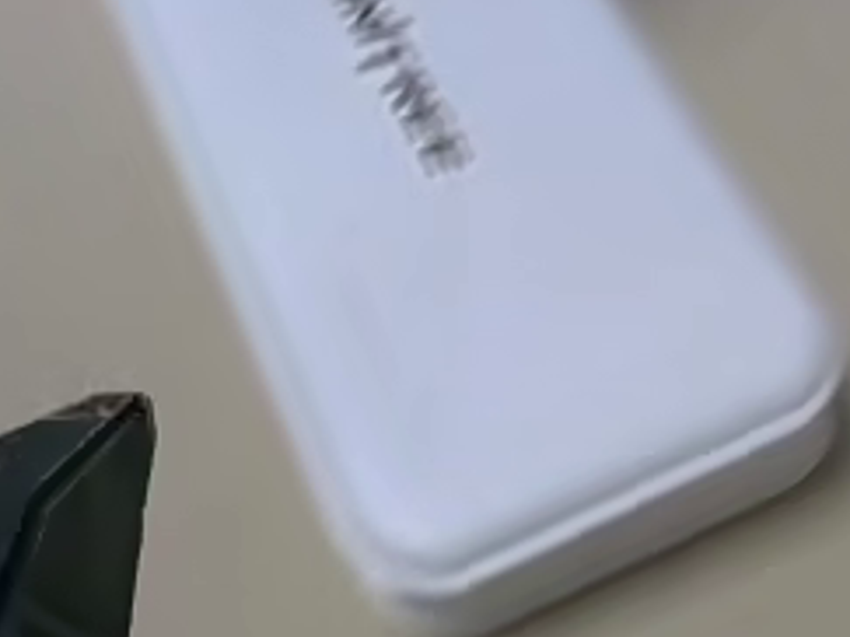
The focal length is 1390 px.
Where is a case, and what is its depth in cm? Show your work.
Position in the image: (470, 225)
Edge pixels: (218, 266), (651, 60)
Size in the image = √((651 - 218)² + (266 - 60)²) = 480 px
True size ≈ 9.3 cm
Distance = focal length · true size / size in the image = 1390 · 9.3 / 480 = 26.9 cm
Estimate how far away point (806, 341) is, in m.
0.237
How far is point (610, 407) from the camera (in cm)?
23.7
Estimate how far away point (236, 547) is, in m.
0.239
